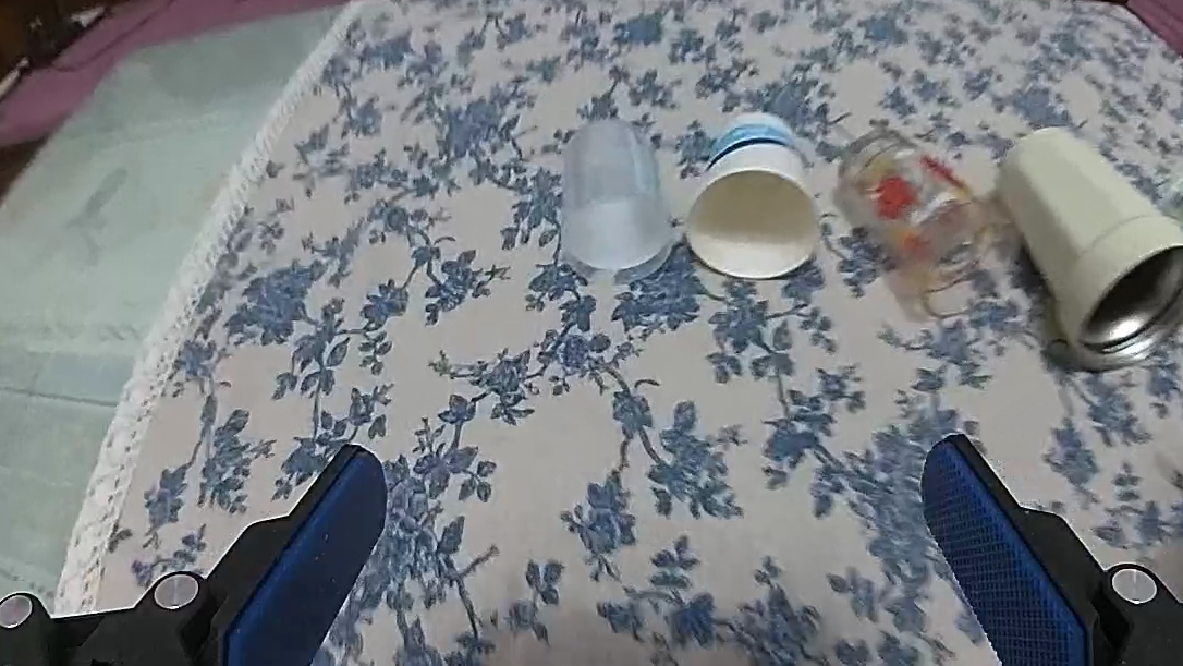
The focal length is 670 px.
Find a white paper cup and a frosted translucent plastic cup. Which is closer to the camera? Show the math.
White paper cup: at (751, 222), depth ≈ 35.4 cm
Frosted translucent plastic cup: at (617, 232), depth ≈ 39.1 cm
Compare the depths: 35.4 < 39.1
Closer: white paper cup
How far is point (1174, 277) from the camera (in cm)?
29.9
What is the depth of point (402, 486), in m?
0.280
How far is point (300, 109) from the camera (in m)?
0.514
